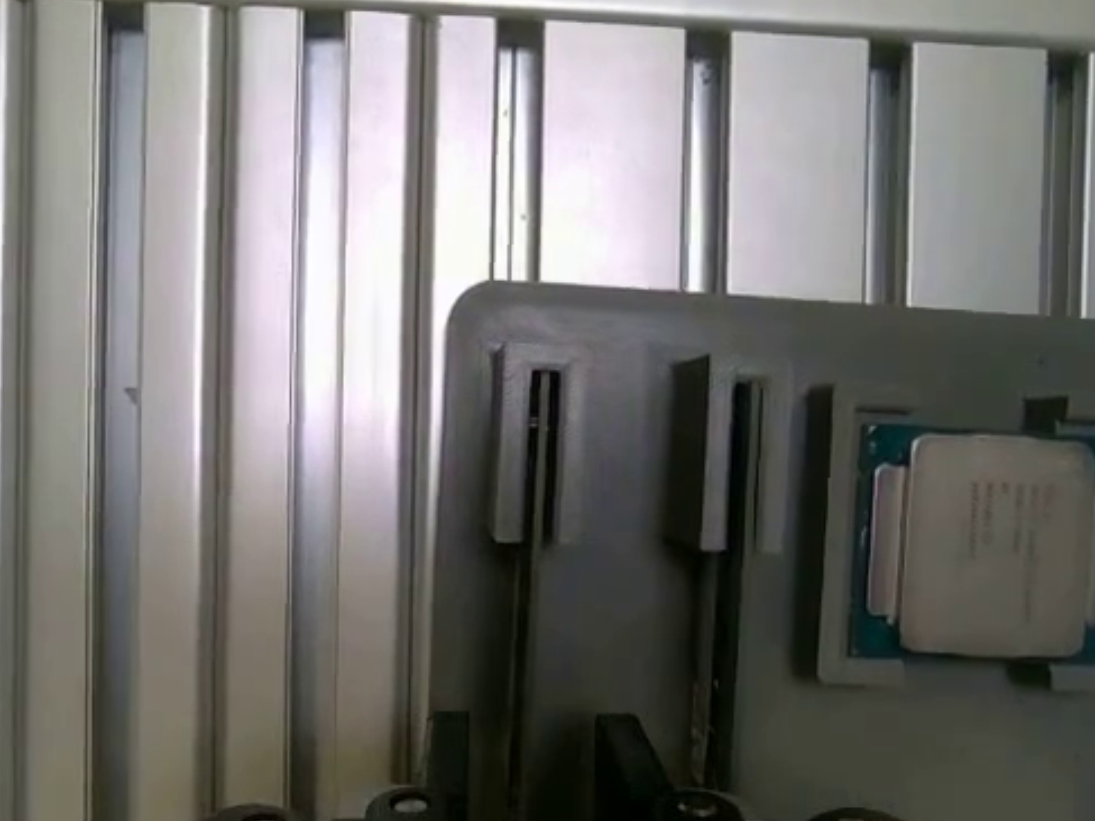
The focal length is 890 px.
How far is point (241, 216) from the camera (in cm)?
18.1
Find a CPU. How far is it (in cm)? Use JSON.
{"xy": [995, 546], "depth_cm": 16.7}
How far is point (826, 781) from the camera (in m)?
0.18
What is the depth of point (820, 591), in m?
0.18
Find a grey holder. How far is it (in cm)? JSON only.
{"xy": [618, 369], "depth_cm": 17.7}
